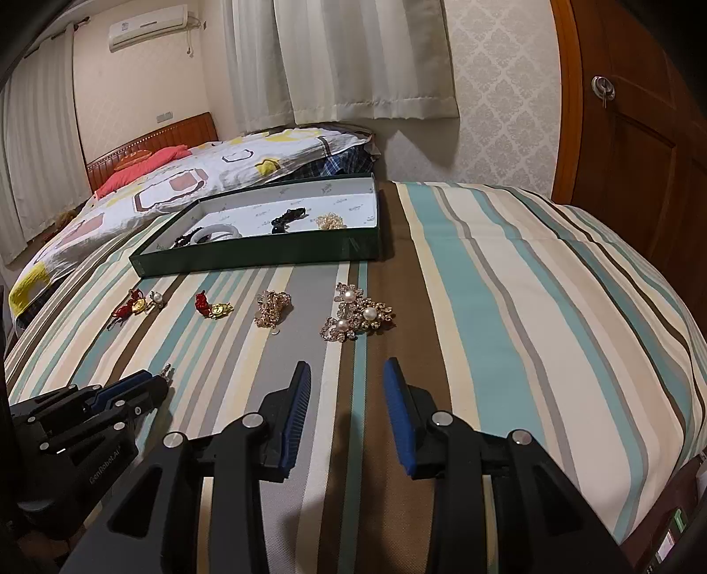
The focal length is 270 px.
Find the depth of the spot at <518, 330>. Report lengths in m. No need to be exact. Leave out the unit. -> 0.17
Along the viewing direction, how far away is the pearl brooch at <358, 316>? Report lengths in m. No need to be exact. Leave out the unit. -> 0.19
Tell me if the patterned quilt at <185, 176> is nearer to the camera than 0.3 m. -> no
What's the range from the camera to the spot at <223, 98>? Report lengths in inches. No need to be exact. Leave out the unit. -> 69
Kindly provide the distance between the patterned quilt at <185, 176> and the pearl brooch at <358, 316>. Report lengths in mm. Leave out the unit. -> 888
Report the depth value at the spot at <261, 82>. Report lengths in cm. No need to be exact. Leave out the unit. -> 103
